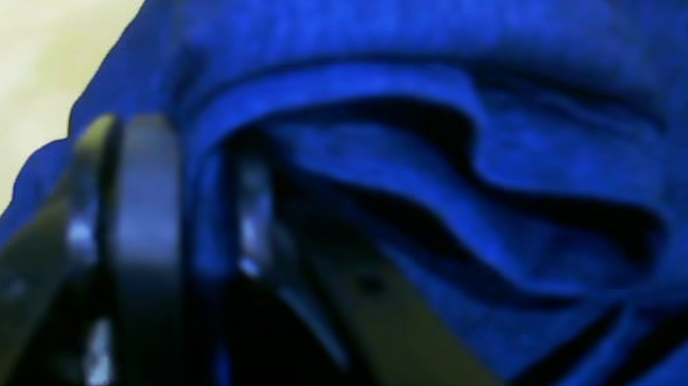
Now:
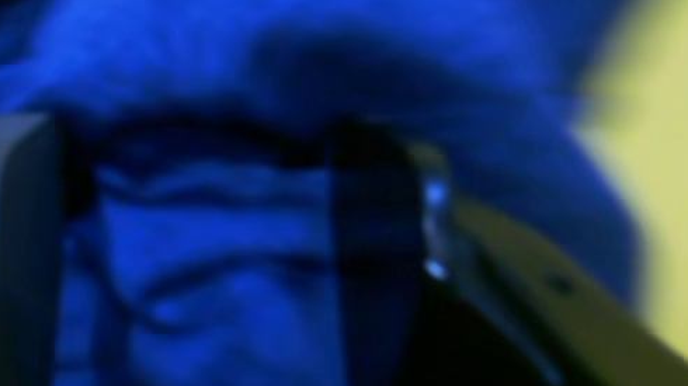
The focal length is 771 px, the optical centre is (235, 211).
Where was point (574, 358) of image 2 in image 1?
on the gripper
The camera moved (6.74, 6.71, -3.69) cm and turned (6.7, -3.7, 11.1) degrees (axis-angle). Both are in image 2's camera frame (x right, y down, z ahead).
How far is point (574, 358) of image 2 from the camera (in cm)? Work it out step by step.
In image 1: it moves with the camera, so can't triangulate
Depth ≈ 6.6 cm
